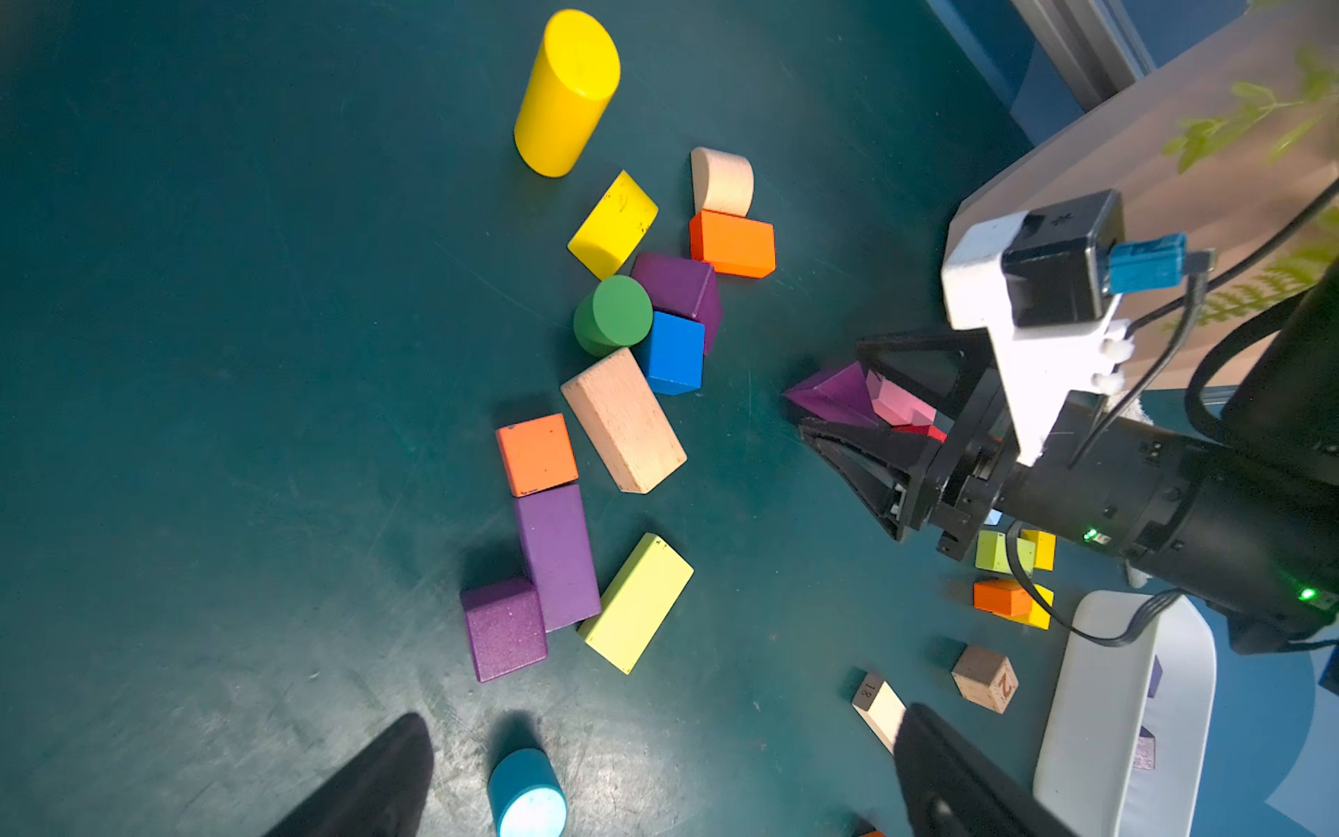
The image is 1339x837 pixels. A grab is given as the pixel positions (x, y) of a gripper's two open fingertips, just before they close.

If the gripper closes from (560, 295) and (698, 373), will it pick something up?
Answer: Yes

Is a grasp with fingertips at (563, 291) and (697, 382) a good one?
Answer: Yes

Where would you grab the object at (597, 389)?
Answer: [[551, 306], [692, 403]]

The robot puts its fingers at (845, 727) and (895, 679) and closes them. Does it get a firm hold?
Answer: Yes

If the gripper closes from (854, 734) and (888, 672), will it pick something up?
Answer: Yes

